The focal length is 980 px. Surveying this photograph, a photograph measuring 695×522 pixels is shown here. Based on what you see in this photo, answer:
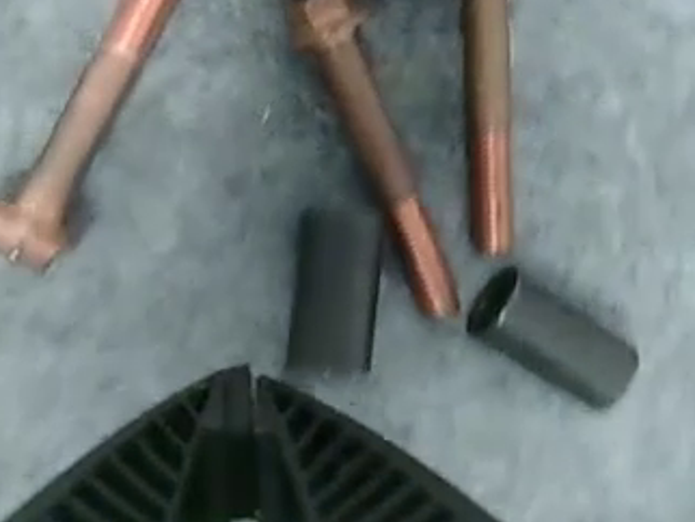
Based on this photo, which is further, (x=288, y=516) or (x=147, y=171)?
(x=147, y=171)

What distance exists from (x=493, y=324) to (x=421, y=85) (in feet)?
0.159

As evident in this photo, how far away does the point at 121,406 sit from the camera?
184 mm

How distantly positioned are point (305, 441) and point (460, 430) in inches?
3.66

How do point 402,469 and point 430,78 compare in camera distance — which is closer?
point 402,469

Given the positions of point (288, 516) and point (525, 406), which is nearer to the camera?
point (288, 516)

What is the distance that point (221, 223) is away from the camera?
18.0 centimetres

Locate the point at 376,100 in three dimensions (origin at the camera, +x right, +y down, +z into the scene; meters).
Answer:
(0.005, -0.030, 0.179)

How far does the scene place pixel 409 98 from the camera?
18.3cm

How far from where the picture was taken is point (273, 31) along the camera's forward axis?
174 mm

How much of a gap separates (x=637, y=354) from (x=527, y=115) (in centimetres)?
5.6

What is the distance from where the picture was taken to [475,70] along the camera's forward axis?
0.182m

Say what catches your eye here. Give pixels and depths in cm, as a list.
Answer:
- bare sleeve [335,285]: 17.9 cm
- outer bolt [488,72]: 18.1 cm
- lone bolt [89,104]: 16.7 cm

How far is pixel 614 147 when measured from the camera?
0.196 metres

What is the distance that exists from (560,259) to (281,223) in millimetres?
58

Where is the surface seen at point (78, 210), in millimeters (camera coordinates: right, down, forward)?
(-48, -9, 173)

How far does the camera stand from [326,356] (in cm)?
18.2

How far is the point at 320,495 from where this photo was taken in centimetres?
10.6
